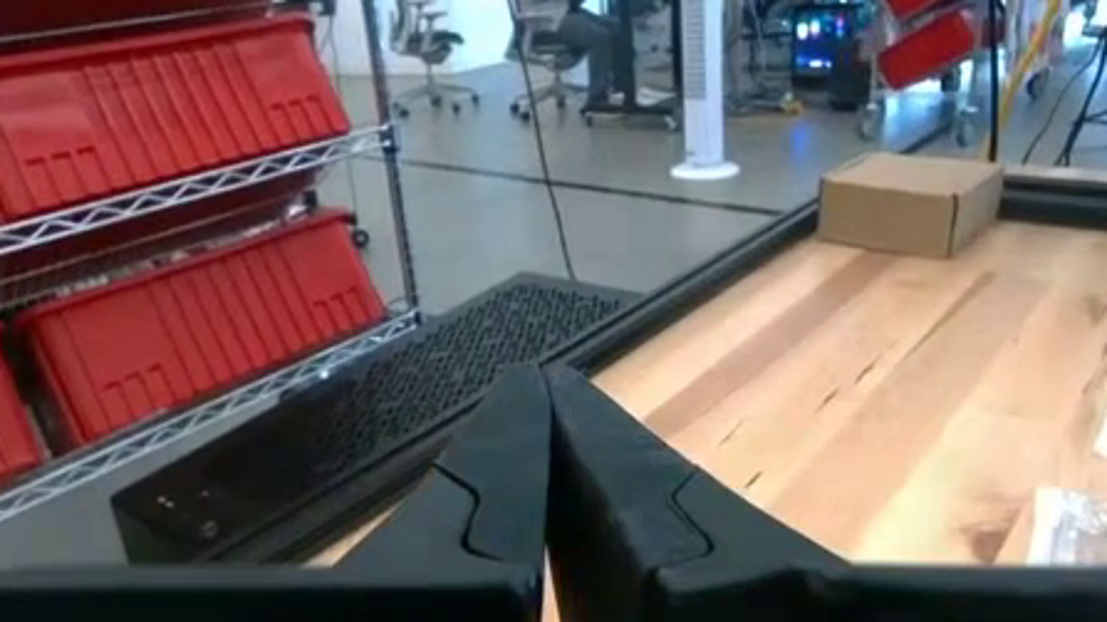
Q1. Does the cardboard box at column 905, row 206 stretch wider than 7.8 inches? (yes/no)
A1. no

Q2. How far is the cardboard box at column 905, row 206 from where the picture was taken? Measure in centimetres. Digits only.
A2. 61.1

